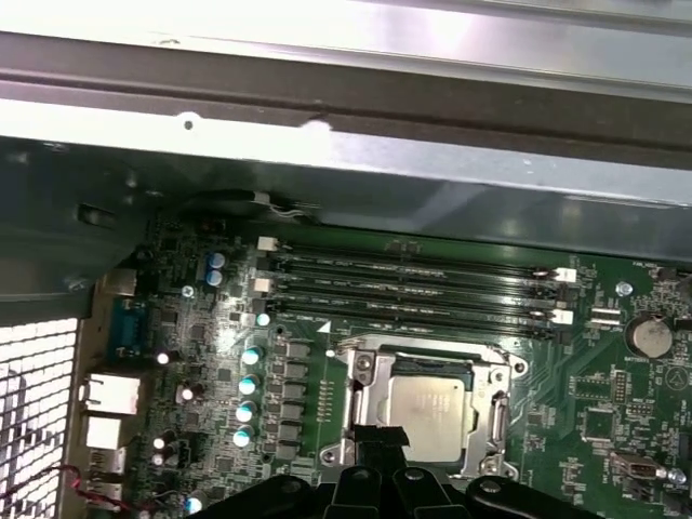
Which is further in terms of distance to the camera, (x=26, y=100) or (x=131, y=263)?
(x=131, y=263)

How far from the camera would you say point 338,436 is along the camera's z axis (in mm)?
221

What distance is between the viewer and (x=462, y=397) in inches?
8.45

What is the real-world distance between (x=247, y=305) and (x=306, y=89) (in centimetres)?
16.3

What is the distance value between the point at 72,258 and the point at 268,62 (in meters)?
0.110

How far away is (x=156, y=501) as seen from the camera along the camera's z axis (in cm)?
21.8

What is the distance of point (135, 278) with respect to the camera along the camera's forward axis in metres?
0.199

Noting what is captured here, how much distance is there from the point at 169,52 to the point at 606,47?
27.7 centimetres

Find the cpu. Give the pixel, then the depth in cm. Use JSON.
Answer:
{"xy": [433, 406], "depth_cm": 21.4}

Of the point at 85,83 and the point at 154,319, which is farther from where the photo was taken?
the point at 154,319

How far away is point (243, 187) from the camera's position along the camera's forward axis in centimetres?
16.8

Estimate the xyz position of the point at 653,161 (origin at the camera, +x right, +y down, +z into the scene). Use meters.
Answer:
(0.056, -0.019, 0.077)

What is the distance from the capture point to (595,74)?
0.837ft

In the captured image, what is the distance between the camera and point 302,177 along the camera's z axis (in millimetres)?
152

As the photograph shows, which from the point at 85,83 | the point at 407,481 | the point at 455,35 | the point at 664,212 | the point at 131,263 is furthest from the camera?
the point at 455,35

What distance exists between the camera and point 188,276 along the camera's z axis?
22.5 centimetres

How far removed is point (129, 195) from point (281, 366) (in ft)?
0.363

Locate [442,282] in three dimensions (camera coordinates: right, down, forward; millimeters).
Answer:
(50, 9, 223)
